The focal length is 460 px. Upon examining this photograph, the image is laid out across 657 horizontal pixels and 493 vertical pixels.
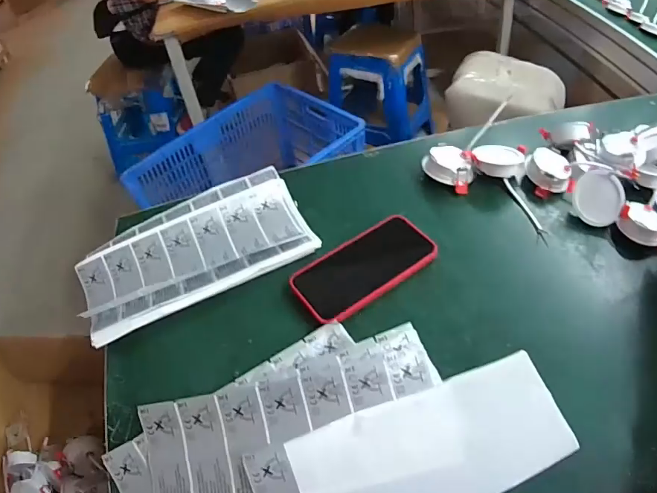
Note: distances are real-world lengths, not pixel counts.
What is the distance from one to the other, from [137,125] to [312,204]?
1.511m

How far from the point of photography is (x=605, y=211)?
0.511m

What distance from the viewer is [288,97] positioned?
151.0 centimetres

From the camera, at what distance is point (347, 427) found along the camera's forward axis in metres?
0.405

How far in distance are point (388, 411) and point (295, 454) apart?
0.096 meters

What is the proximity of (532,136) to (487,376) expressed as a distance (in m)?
0.383

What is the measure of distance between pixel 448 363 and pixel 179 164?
1.254 metres

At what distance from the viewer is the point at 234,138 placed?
156.5 centimetres

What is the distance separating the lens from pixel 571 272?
1.619 ft

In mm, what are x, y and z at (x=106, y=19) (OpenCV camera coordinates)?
(-830, -823, 1390)

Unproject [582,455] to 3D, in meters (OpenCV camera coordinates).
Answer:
(0.239, 0.202, 0.354)

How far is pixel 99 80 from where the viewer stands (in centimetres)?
155.7

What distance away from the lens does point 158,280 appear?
547mm

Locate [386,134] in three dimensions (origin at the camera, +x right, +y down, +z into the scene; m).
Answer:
(0.204, -0.399, 1.590)

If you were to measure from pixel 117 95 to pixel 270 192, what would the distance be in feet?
4.426

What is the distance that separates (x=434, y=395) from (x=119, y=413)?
333mm

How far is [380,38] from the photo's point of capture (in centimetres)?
223.4

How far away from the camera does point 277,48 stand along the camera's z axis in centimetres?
220.8
